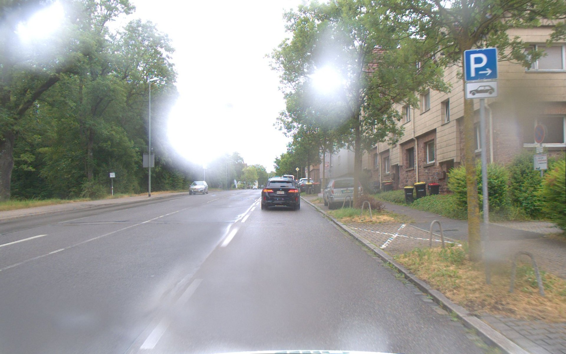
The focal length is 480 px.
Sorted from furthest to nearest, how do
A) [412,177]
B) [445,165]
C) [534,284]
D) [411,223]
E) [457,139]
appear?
[412,177] > [445,165] > [457,139] > [411,223] > [534,284]

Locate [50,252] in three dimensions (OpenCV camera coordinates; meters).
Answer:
(-4.63, 1.46, 9.30)

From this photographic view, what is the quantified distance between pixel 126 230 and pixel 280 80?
845cm

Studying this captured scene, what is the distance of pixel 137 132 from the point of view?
56.4m

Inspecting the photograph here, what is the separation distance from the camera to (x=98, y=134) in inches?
1697

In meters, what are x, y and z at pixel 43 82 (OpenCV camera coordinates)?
(-14.44, -5.19, 28.20)

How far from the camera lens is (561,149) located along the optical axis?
18097mm

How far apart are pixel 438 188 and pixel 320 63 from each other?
10.4 metres

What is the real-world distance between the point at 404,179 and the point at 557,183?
2116cm

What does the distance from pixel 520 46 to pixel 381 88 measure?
1300 centimetres

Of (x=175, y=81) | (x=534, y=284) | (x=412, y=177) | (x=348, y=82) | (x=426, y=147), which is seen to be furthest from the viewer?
(x=175, y=81)

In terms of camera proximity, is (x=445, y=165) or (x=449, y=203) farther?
(x=445, y=165)

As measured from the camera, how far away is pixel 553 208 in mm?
10802

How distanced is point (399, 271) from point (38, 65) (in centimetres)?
2415

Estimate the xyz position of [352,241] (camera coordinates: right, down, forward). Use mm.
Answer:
(1571, 1547, 11523)

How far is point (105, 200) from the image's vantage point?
3564cm

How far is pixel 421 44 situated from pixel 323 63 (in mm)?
9339

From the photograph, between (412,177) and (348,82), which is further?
(412,177)

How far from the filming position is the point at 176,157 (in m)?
66.6

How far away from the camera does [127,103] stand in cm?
5114

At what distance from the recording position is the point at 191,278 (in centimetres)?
722

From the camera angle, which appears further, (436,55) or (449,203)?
(449,203)

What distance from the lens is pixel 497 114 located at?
59.9 ft
